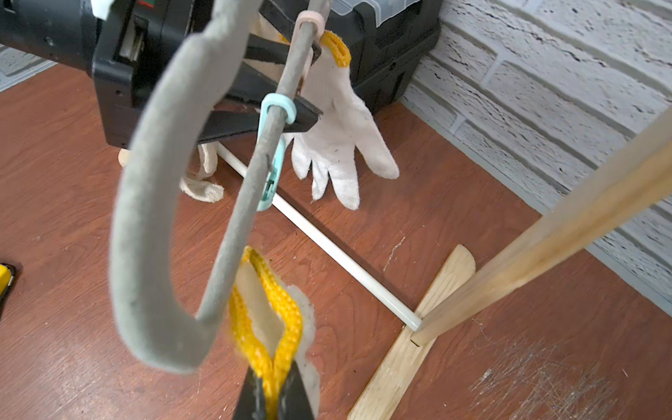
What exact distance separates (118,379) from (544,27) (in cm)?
55.8

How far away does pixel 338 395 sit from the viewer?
0.333 metres

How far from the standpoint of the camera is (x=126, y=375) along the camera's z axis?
0.308 metres

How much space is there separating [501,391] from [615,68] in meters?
0.308

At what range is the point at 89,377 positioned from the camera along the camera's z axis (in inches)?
11.83

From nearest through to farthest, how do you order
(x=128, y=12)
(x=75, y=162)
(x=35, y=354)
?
1. (x=128, y=12)
2. (x=35, y=354)
3. (x=75, y=162)

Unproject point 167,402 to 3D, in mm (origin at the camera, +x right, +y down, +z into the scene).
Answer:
(-174, 185, 304)

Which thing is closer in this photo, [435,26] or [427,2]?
[427,2]

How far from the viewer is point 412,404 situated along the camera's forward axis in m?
0.341

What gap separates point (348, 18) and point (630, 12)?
0.235 m

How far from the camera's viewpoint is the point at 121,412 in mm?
293

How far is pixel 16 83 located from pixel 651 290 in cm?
100.7

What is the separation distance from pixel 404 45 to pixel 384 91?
0.068 metres

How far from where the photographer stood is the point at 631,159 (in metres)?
0.127

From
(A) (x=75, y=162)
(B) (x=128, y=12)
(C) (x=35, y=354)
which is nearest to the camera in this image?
(B) (x=128, y=12)

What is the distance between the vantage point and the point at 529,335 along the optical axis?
388 mm

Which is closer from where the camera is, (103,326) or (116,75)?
(116,75)

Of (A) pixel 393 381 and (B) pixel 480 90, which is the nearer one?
(A) pixel 393 381

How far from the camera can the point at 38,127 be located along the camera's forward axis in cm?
42.0

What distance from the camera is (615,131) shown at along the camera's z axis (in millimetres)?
379

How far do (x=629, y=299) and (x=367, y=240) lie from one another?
11.31 inches

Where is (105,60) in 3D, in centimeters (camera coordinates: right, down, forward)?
(-9.2, -5.6, 11.0)

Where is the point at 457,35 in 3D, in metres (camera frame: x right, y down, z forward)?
(0.145, -0.201, 0.420)
